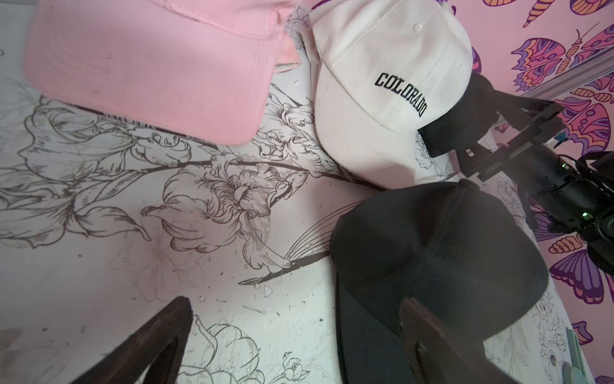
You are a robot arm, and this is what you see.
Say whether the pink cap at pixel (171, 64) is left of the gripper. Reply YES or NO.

YES

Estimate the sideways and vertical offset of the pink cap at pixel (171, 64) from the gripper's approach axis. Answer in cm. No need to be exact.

left: 8 and up: 9

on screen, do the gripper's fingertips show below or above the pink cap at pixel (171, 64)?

below

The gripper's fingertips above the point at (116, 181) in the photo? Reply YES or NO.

NO

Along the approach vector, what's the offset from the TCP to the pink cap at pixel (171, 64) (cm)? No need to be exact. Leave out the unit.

9

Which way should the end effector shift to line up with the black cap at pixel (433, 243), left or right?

right

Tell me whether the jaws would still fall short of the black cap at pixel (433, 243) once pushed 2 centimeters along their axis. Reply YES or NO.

YES

